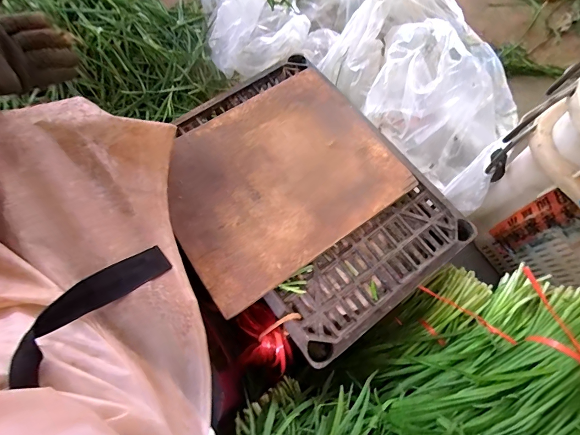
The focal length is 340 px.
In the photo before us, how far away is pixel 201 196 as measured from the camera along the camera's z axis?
517mm

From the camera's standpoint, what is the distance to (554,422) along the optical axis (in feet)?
1.22

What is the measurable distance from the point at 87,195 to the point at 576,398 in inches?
23.43

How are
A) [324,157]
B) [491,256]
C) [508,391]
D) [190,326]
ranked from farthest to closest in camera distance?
[491,256]
[324,157]
[508,391]
[190,326]

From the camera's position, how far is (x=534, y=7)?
99.7cm

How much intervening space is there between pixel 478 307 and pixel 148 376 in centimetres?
49.0

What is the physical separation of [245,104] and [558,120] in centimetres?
48.9

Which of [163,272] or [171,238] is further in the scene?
[171,238]

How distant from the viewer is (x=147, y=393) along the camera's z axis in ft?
0.95

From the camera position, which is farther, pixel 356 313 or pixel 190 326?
pixel 356 313

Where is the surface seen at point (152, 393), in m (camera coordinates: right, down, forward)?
(-0.121, 0.155, 0.294)

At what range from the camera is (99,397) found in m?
0.25

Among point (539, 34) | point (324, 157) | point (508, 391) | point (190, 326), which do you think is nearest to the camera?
point (190, 326)

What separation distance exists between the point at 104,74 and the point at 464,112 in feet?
2.68

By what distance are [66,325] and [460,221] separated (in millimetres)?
533

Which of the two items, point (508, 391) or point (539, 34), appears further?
point (539, 34)

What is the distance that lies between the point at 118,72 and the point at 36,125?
55.3cm

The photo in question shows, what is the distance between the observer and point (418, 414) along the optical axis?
0.42 m

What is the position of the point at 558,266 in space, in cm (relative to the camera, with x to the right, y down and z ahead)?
(46.8, 8.5, 58.4)

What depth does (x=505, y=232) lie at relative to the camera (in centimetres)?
66.0

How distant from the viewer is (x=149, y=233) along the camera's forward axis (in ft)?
1.31

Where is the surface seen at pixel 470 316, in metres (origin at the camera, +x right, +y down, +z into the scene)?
(0.287, 0.157, 0.534)

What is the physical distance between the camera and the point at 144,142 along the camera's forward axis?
0.44 metres
